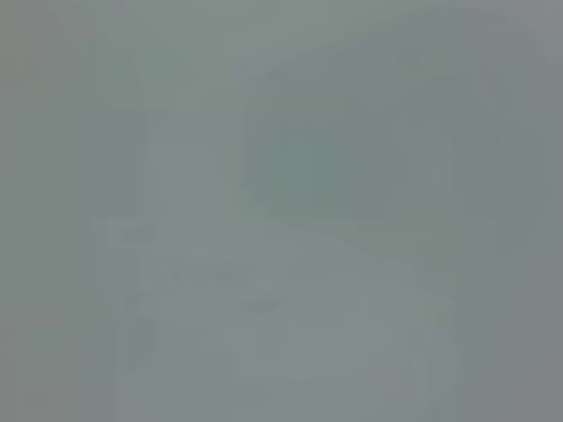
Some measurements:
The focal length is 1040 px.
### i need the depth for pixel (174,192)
~46.9 centimeters

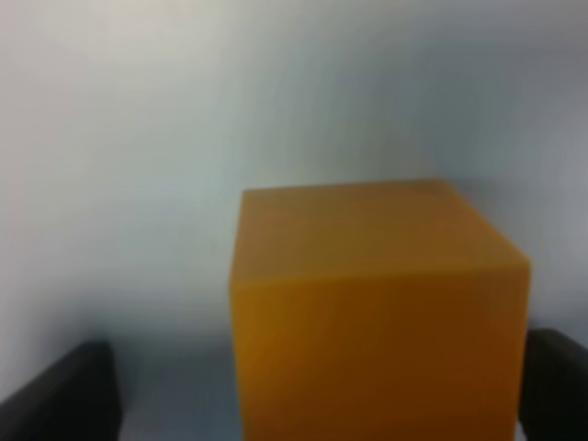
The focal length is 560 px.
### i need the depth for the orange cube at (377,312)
~8.7 centimeters

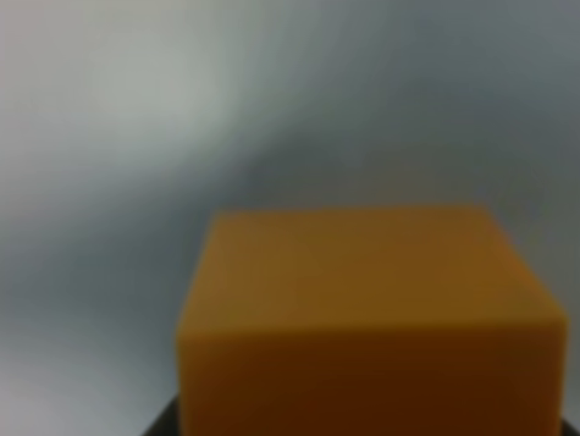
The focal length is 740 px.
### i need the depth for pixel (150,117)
~15.0 centimeters

